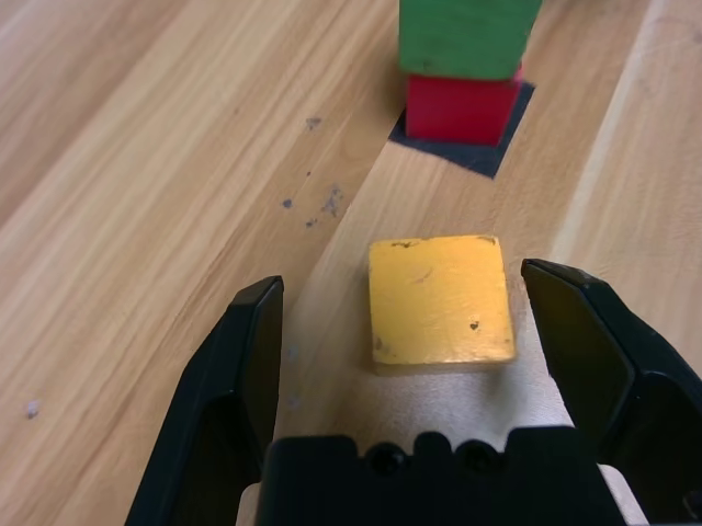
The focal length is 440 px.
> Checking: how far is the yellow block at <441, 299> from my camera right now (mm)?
129 millimetres
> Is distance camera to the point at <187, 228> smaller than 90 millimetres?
no
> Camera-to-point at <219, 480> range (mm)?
76 millimetres
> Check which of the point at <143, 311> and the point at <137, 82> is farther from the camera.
the point at <137, 82>
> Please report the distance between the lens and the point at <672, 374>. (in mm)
72 millimetres
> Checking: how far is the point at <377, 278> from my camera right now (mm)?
133 millimetres
